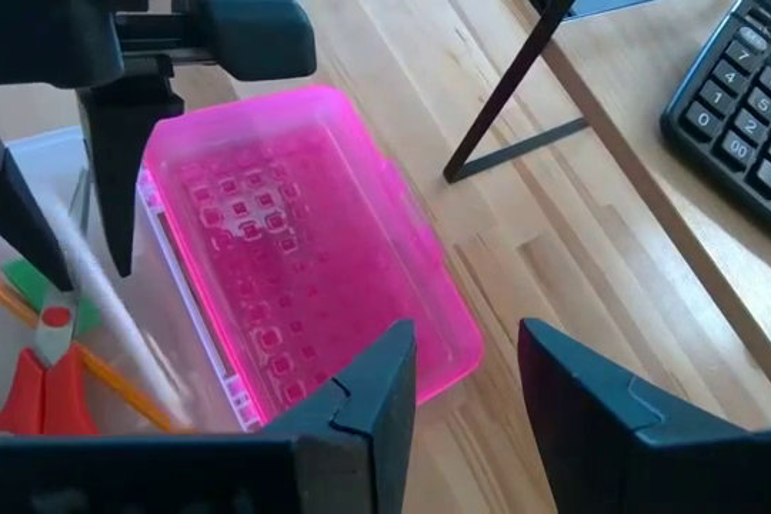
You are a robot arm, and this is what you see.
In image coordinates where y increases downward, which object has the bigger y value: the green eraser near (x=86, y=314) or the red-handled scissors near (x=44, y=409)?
the red-handled scissors

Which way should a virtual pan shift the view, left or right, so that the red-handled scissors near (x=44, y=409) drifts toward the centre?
left

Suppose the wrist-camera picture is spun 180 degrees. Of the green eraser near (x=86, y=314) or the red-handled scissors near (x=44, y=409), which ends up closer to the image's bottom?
the green eraser

